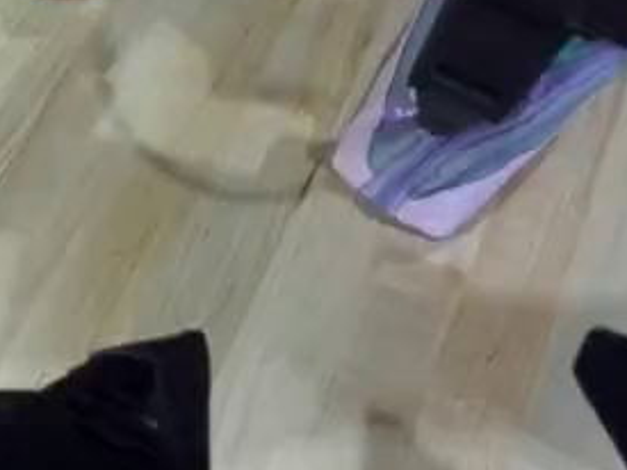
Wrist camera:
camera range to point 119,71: 0.43 metres
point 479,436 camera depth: 0.39 metres
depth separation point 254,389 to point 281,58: 0.07 metres
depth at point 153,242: 0.40 metres
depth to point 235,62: 0.44 metres
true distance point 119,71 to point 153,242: 0.10 metres
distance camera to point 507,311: 0.42 metres
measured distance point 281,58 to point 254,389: 0.18 metres
